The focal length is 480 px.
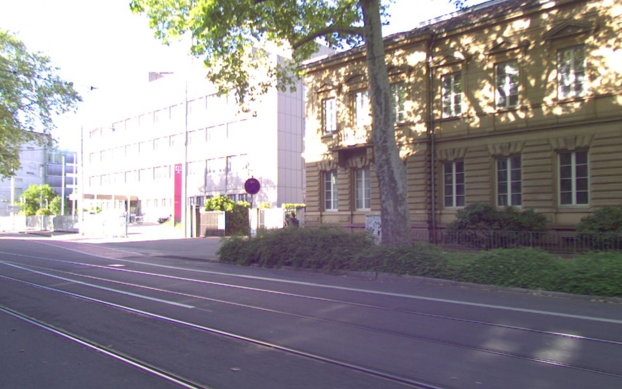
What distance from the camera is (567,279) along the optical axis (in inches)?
394

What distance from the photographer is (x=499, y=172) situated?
22646mm

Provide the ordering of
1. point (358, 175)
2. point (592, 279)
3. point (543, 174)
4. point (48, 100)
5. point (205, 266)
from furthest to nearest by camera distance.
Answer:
point (48, 100), point (358, 175), point (543, 174), point (205, 266), point (592, 279)

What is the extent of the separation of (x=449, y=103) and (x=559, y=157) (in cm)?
686

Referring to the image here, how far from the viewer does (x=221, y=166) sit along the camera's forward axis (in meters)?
67.7

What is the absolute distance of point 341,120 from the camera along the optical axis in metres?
27.3

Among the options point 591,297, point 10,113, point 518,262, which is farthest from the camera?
point 10,113

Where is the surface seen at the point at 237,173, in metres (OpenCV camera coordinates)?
(-10.15, -2.78, 65.13)

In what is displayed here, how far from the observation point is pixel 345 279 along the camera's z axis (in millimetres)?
10463

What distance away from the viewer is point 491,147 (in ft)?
73.6

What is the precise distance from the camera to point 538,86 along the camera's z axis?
70.1 feet

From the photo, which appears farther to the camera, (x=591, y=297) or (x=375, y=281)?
(x=375, y=281)

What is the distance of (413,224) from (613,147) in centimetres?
1119

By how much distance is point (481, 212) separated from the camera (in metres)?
20.7

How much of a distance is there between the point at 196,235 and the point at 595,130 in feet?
80.0

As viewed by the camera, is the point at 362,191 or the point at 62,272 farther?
the point at 362,191

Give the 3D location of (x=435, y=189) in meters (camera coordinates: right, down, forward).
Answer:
(6.00, -0.20, 24.00)

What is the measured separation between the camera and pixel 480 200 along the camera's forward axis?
1990cm

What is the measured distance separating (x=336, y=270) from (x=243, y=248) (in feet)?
15.0

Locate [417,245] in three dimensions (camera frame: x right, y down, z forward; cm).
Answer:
(270, 126, 1249)

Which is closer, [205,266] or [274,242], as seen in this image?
[205,266]

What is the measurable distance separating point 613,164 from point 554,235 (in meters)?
3.36

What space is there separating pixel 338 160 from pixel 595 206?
12.2 meters
